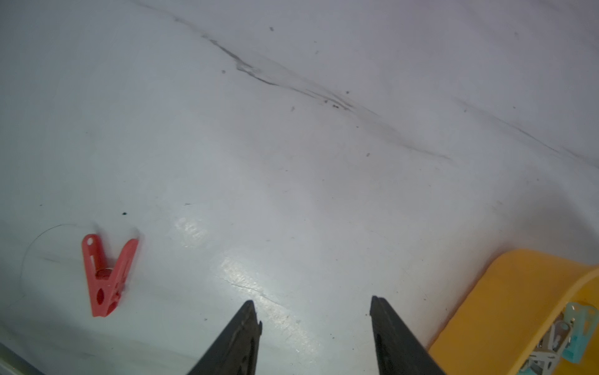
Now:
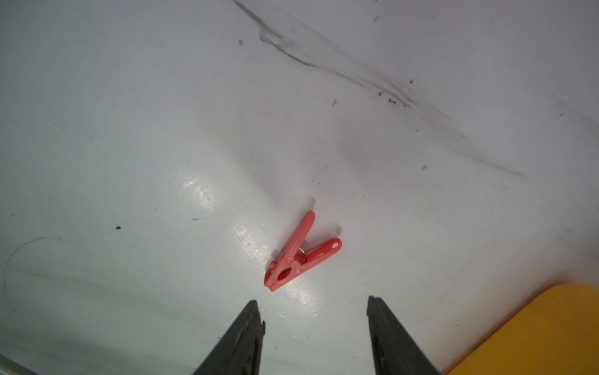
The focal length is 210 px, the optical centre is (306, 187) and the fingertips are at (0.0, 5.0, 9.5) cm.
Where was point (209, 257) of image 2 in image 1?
[198, 237]
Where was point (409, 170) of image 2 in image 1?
[356, 159]
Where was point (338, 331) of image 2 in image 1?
[316, 309]
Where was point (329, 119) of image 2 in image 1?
[290, 121]
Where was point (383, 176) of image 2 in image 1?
[337, 163]
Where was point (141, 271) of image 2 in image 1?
[141, 253]
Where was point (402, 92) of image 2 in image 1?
[342, 99]
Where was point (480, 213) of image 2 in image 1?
[421, 191]
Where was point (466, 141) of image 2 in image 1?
[396, 132]
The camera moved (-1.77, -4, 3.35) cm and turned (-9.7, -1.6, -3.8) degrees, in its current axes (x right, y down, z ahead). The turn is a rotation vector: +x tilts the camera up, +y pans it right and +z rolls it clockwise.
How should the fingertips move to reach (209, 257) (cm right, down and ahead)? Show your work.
In image 1: (198, 237)
Lens distortion: small
With the camera's turn undone = (198, 237) rotated by (9.7, 1.6, 3.8) degrees = (206, 193)
Shift in y = 193 − 257 = -64 px
Pixels from centre = 193 − 187 = 6 px
Depth = (focal length × move down − pixels from centre × move ahead) ÷ shift = (210 × (-4) − 6 × 3.35) ÷ (-64) = (-840 − 20.1) ÷ (-64) = -860.1 ÷ (-64) = 13.4 cm
Right of the camera ≈ -6.2 cm
Down from the camera ≈ 4.2 cm
Offset = (right, down, depth) − fingertips = (-6.2, 4.2, 13.4) − (0.0, 5.0, 9.5) = (-6.2, -0.8, 3.9) cm
Would the fingertips close on that exact spot? no
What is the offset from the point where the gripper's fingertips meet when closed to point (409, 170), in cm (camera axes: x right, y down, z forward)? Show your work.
In image 1: (356, 159)
Lens distortion: small
With the camera's turn undone = (356, 159) rotated by (9.7, 1.6, 3.8) degrees = (367, 125)
Shift in y = 125 − 170 = -45 px
Pixels from centre = 125 − 187 = -62 px
Depth = (focal length × move down − pixels from centre × move ahead) ÷ shift = (210 × (-4) − (-62) × 3.35) ÷ (-45) = (-840 − (-207.7)) ÷ (-45) = -632.3 ÷ (-45) = 14.1 cm
Right of the camera = (x − centre x) × depth ÷ focal length = (409 − 306) × 14.1 ÷ 210 = 6.9 cm
Down from the camera = (y − centre y) × depth ÷ focal length = (170 − 187) × 14.1 ÷ 210 = -1.1 cm
Offset = (right, down, depth) − fingertips = (6.9, -1.1, 14.1) − (0.0, 5.0, 9.5) = (6.9, -6.1, 4.6) cm
Would the fingertips close on that exact spot? no
